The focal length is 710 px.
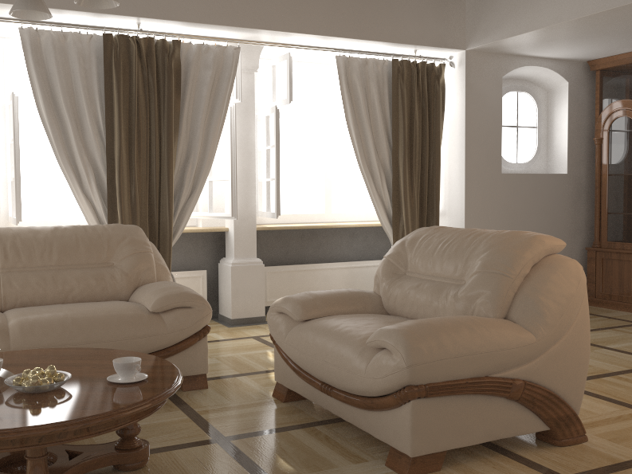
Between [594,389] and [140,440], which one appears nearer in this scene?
[140,440]

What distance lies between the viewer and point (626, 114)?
642 cm

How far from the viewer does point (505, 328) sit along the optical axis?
2913 mm

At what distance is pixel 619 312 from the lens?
638cm

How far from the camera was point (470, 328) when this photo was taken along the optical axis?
284 cm

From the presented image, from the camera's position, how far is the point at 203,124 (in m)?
5.22

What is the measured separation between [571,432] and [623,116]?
4261 mm

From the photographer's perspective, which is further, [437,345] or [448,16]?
[448,16]

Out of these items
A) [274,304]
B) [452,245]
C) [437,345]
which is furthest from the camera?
[274,304]

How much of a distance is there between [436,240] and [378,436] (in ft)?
3.68

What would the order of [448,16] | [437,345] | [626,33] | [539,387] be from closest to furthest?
[437,345]
[539,387]
[626,33]
[448,16]

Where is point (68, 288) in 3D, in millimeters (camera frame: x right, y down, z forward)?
(-1424, 298, 4010)

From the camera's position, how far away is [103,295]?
4.11 meters

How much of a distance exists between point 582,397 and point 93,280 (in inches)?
105

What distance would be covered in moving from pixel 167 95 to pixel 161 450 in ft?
9.29

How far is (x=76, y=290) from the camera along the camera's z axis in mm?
4035

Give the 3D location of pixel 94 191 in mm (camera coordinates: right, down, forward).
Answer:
(-1551, -318, 4891)

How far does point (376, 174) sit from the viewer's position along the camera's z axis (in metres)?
5.98

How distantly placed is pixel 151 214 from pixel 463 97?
9.50 ft

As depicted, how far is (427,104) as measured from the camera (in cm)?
610

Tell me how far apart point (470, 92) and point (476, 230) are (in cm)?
300

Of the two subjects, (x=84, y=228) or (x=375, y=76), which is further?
(x=375, y=76)

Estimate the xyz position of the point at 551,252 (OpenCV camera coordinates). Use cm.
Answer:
(105, 7, 319)
